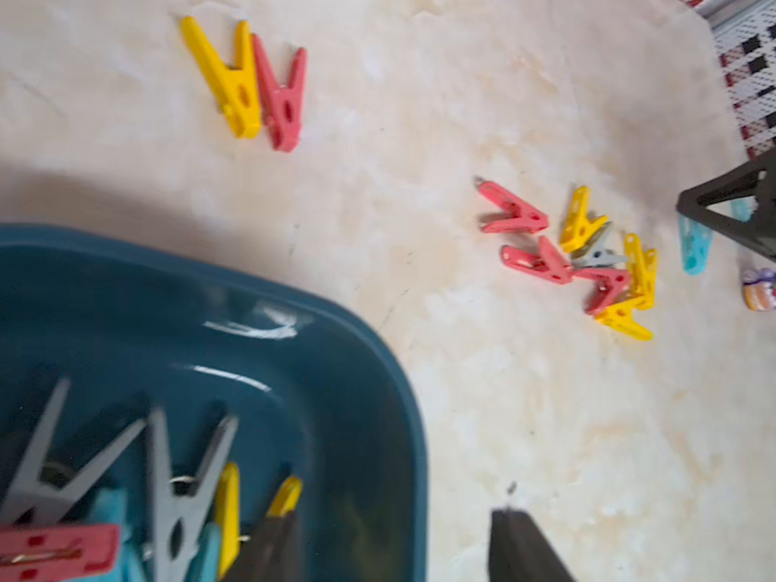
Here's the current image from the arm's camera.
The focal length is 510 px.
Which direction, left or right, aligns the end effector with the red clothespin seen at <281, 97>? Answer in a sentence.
Pretty sure it's left.
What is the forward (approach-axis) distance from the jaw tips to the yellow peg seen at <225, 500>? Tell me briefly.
6.0 centimetres from the fingertips.
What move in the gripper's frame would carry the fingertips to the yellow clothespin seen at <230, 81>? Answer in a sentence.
In the gripper's own frame, the offset from the fingertips to the yellow clothespin seen at <230, 81> is 7.2 centimetres left, 4.9 centimetres up and 17.3 centimetres forward.
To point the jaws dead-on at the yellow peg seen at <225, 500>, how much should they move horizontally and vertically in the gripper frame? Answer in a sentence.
To center the yellow peg seen at <225, 500> on the tool axis, the gripper moves 5.8 centimetres left and 6.6 centimetres down.
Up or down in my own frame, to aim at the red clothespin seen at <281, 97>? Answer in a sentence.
It has to go up to point at the red clothespin seen at <281, 97>.
